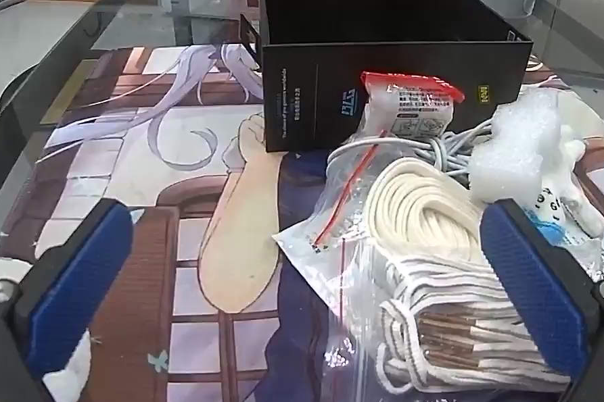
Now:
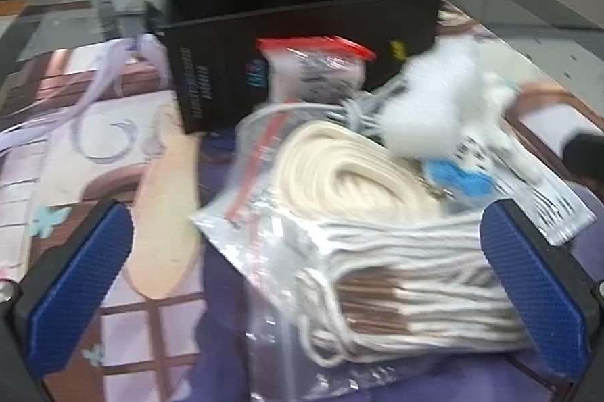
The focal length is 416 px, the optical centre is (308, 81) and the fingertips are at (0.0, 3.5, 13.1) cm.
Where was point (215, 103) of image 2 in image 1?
[302, 126]
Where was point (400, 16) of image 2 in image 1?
[491, 62]
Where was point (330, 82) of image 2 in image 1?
[421, 120]
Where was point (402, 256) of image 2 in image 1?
[479, 296]
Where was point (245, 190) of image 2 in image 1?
[333, 217]
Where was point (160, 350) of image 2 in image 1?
[230, 363]
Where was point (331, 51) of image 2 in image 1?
[425, 89]
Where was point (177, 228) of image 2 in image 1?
[256, 244]
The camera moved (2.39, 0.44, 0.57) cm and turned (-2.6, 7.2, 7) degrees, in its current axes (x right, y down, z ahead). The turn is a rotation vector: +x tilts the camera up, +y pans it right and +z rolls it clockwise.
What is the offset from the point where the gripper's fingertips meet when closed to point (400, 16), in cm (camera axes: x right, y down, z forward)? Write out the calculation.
Match in image 1: (491, 62)
Lens distortion: too large to triangulate
Depth ≈ 25.5 cm
Right of the camera ≈ 5.8 cm
Down from the camera ≈ -4.1 cm
From the fingertips = (right, down, depth) − fingertips = (5.8, -4.1, 25.5) − (0.0, 3.5, 13.1) = (5.8, -7.6, 12.4) cm
Between the fingers? no
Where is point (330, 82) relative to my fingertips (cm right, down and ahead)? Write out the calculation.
Match in image 1: (421, 120)
Lens distortion: too large to triangulate
Depth ≈ 22.7 cm
Right of the camera = (x − centre x) × depth / focal length = (330 − 308) × 22.7 / 416 = 1.2 cm
Down from the camera = (y − centre y) × depth / focal length = (82 − 81) × 22.7 / 416 = 0.1 cm
From the fingertips = (right, down, depth) − fingertips = (1.2, 0.1, 22.7) − (0.0, 3.5, 13.1) = (1.2, -3.4, 9.6) cm
Between the fingers? no
